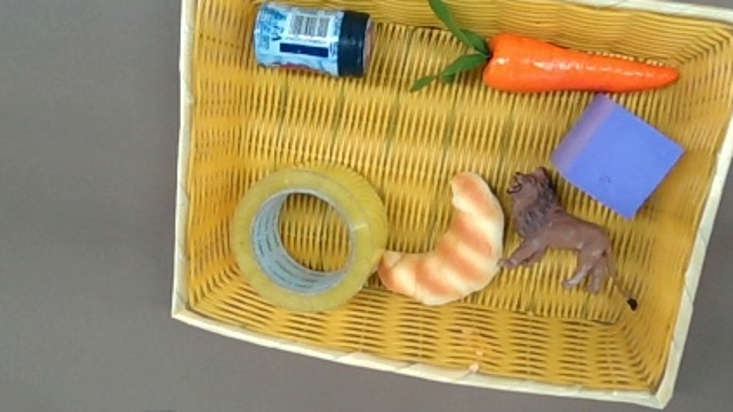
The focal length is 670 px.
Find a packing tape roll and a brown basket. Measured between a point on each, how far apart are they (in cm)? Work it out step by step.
Packing tape roll: at (275, 273), depth ≈ 52.0 cm
Brown basket: at (527, 334), depth ≈ 53.6 cm
Offset in the image plane ≈ 20.3 cm
Depth offset = 53.6 - 52.0 = 1.6 cm
Total distance = √(offset in the image plane² + depth offset²) = √(20.3² + 1.6²) = 20.4 cm
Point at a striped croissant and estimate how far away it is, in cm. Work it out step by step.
Pixel: (438, 277)
Edges: (411, 297), (497, 200)
Span in the image = √((497 - 411)² + (297 - 200)²) = 130 px
Physical span ≈ 10.1 cm
Distance from the camera = focal length · physical span / span in the image = 670 · 10.1 / 130 = 52.1 cm
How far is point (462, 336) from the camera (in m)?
0.530
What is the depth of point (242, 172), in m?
0.550
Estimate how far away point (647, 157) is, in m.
0.464
